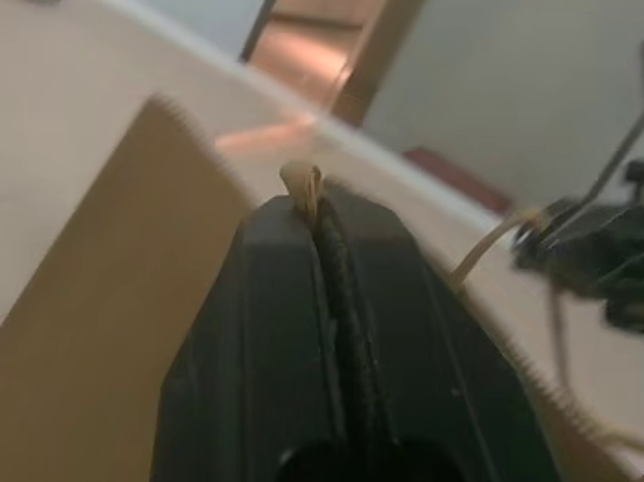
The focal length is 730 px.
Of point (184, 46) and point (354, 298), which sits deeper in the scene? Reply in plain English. In this photo, of point (184, 46) and point (354, 298), the more distant one is point (184, 46).
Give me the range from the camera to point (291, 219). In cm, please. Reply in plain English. In this image, the depth of point (291, 219) is roughly 8.3 cm.
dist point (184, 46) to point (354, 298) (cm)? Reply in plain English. Measured in 3D, the distance from point (184, 46) to point (354, 298) is 86.0 cm.
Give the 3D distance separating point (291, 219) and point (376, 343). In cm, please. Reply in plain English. The direct distance between point (291, 219) and point (376, 343) works out to 2.4 cm.
